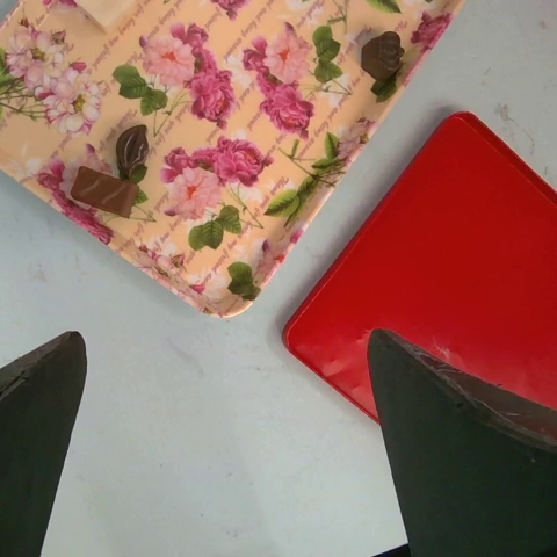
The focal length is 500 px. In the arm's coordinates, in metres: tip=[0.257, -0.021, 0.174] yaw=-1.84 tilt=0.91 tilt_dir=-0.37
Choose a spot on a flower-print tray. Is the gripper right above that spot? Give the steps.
Flower-print tray: pixel (234, 74)
Going straight down, the gripper lands at: (197, 314)
Offset right in the picture: about 0.025 m
Offset up in the picture: about 0.151 m
Picture right, in the arm's axes = (cos(yaw), sin(yaw)) = (cos(-1.84), sin(-1.84)) = (-0.266, -0.964)
Picture up, in the arm's axes = (-sin(yaw), cos(yaw)) = (0.964, -0.266)
Move = offset right * picture right + offset up * picture up = 0.025 * (-0.266, -0.964) + 0.151 * (0.964, -0.266) = (0.139, -0.064) m
Goal = tip + move = (0.257, -0.021) + (0.139, -0.064) = (0.396, -0.085) m
Length of the move = sqrt(0.139^2 + (-0.064)^2) = 0.153 m
Lined up (within 0.02 m)? 0.153 >= 0.02, so no
